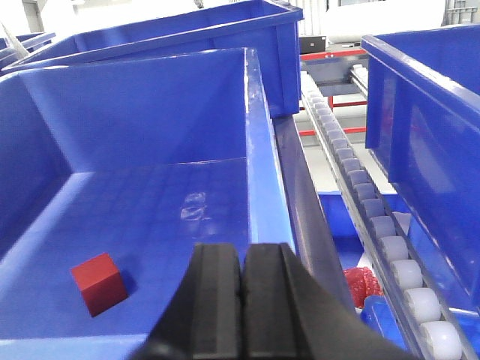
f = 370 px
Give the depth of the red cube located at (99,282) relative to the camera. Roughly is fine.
334mm
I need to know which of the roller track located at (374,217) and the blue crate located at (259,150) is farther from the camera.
The roller track
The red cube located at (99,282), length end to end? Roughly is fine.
48mm
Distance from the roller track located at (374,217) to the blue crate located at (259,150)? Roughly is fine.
250mm
